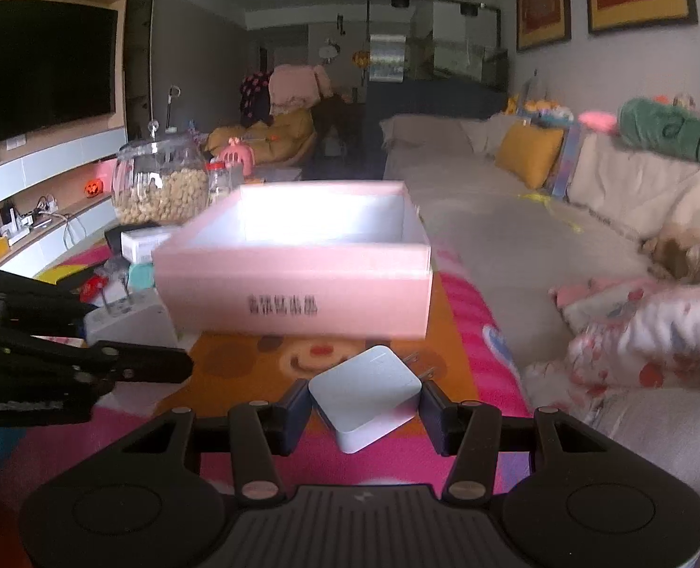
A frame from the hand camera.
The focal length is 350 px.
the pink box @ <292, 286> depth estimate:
0.23 m
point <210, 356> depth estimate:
0.23 m
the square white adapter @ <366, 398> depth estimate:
0.12 m
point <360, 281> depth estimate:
0.23 m
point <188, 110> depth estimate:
3.33 m
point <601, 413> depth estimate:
0.13 m
